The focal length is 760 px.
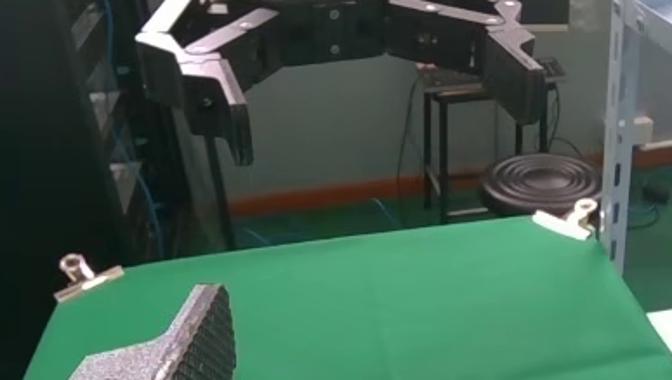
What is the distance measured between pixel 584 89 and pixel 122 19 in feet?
4.652

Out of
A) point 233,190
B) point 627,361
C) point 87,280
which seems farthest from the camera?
point 233,190

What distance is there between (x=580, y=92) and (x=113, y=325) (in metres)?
2.002

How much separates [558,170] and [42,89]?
1.176 m

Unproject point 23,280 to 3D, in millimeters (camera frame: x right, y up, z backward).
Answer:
(-748, -224, -1918)

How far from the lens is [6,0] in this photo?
1.675 meters

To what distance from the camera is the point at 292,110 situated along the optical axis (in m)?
2.502

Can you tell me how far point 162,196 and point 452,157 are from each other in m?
0.949

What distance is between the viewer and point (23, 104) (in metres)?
1.762

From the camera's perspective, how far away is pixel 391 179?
262.8 centimetres

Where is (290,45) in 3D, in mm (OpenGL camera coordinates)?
(-18, 60, -333)

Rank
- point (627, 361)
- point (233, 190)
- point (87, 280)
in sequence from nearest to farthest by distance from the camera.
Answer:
point (627, 361) < point (87, 280) < point (233, 190)

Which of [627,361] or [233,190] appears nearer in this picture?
[627,361]

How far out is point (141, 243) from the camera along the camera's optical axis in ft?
7.009

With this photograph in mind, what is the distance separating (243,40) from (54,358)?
540 mm

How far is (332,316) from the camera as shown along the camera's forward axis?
2.457 ft

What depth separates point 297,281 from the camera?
0.810 meters

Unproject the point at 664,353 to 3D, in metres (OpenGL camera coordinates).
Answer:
(0.294, -0.146, -0.639)

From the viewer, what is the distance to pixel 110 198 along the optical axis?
73.06 inches

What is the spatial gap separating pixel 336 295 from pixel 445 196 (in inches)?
61.21

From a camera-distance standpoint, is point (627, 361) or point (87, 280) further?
point (87, 280)

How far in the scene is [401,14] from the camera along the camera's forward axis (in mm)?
328
